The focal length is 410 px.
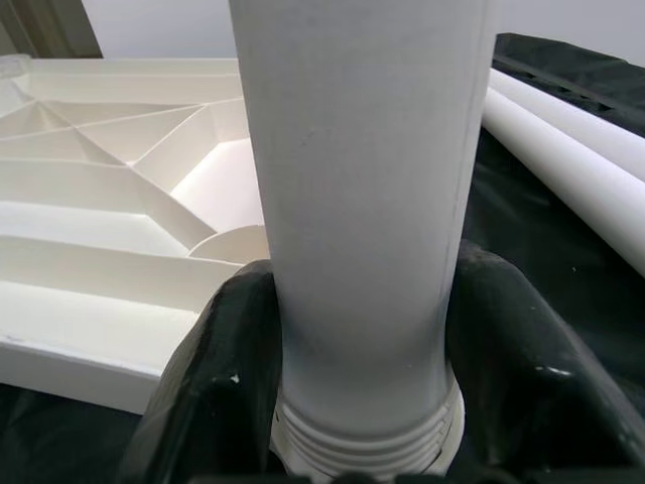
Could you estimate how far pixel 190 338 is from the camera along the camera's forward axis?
67mm

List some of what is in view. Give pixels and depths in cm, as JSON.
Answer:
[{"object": "upright leg", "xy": [364, 201], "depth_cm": 6.0}]

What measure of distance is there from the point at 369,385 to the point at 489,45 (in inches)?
2.41

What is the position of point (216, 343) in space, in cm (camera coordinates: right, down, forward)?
(-1.7, 1.7, 6.3)

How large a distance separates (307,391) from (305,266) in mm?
31

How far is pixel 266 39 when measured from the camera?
56 mm

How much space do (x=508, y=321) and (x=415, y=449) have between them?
40 mm

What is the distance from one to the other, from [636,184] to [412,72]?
22.0 centimetres

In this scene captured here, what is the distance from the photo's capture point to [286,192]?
0.064 meters

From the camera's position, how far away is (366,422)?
0.269 ft

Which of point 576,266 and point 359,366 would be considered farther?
point 576,266

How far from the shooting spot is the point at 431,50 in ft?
0.177

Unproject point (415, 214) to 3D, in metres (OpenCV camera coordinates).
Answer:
(0.014, -0.003, 0.061)

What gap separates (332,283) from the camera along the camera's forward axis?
0.222 feet

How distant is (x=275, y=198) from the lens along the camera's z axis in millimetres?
66

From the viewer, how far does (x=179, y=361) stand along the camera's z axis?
0.207 ft

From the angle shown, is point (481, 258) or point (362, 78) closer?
point (362, 78)
